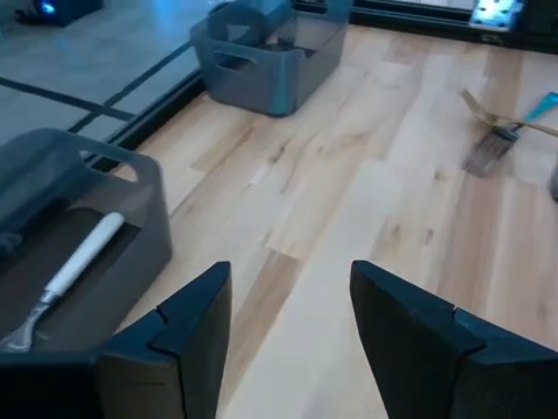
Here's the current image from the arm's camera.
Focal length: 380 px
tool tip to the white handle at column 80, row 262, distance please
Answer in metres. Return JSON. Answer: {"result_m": 0.238}
